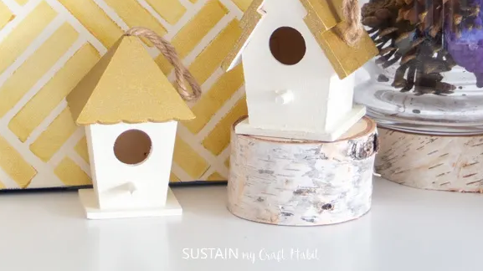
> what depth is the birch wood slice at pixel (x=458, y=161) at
0.796 metres
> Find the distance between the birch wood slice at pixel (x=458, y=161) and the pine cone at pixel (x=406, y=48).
0.083 metres
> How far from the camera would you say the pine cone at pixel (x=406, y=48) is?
0.799 metres
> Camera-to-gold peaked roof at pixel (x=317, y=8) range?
0.727 metres
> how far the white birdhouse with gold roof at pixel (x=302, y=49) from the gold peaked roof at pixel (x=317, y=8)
0.044 metres
